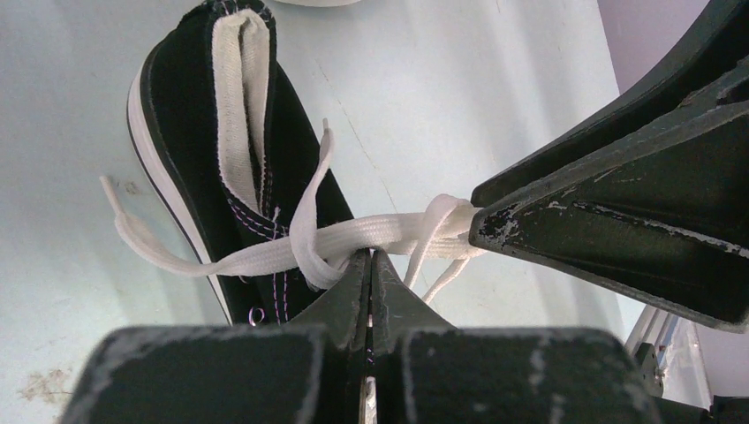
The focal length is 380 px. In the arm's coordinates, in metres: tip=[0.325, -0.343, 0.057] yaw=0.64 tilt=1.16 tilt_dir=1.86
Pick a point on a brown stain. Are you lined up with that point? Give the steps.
Brown stain: at (45, 386)
Going straight down, the gripper lands at: (371, 258)
Error right in the image ≈ -0.095 m
Error up in the image ≈ -0.043 m
Image right, in the arm's axes = (cos(yaw), sin(yaw)) = (cos(0.64), sin(0.64)) = (0.802, 0.597)
Image up, in the arm's axes = (-sin(yaw), cos(yaw)) = (-0.597, 0.802)
Move = error right × image right + error up × image up = -0.095 × (0.802, 0.597) + (-0.043) × (-0.597, 0.802) = (-0.051, -0.091) m
Goal = tip + move = (0.325, -0.343) + (-0.051, -0.091) = (0.274, -0.434) m
Distance to move = √((-0.051)² + (-0.091)²) = 0.104 m
Lined up (within 0.02 m)? 0.104 ≥ 0.02, so no
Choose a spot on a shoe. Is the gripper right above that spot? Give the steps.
Shoe: at (222, 134)
Going straight down, the gripper lands at: (371, 258)
Error right in the image ≈ -0.060 m
Error up in the image ≈ 0.037 m
Image right, in the arm's axes = (cos(yaw), sin(yaw)) = (cos(0.64), sin(0.64)) = (0.802, 0.597)
Image up, in the arm's axes = (-sin(yaw), cos(yaw)) = (-0.597, 0.802)
Move = error right × image right + error up × image up = -0.060 × (0.802, 0.597) + 0.037 × (-0.597, 0.802) = (-0.070, -0.006) m
Goal = tip + move = (0.325, -0.343) + (-0.070, -0.006) = (0.255, -0.349) m
Distance to move = √((-0.070)² + (-0.006)²) = 0.070 m
Lined up (within 0.02 m)? 0.070 ≥ 0.02, so no
